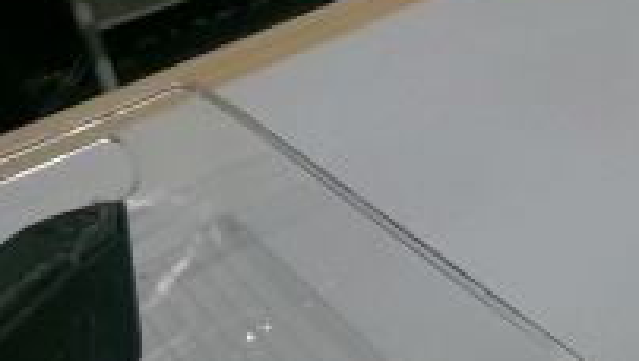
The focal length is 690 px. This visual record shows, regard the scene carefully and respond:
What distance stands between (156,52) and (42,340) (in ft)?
6.885

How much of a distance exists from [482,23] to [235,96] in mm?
188

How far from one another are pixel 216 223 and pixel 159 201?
38 mm

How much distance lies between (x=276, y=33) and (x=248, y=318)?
1.073 ft

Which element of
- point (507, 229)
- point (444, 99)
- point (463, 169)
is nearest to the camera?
point (507, 229)

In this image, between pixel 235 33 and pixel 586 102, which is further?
pixel 235 33

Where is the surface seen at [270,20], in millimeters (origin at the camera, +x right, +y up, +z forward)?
(-144, 490, 2149)

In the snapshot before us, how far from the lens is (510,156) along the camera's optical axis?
36.5 cm

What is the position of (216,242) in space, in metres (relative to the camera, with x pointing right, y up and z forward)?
(-0.049, -0.030, 0.343)

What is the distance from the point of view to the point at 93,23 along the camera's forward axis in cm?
168.0

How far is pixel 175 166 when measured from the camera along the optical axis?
1.117 feet

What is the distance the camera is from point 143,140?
0.324 m

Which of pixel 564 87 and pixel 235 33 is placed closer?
pixel 564 87

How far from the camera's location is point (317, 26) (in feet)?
1.848

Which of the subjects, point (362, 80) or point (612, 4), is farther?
point (612, 4)

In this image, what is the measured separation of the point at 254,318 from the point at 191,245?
6.3 centimetres

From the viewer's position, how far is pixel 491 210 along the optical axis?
33.2 cm

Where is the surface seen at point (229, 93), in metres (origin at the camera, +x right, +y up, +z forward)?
(-0.057, 0.057, 0.463)

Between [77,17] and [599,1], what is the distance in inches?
54.98

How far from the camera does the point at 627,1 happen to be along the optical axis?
49.3 cm

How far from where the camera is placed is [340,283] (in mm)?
308

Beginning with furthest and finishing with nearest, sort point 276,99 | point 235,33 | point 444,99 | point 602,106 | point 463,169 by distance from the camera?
point 235,33
point 276,99
point 444,99
point 602,106
point 463,169

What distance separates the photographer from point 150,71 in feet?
6.516
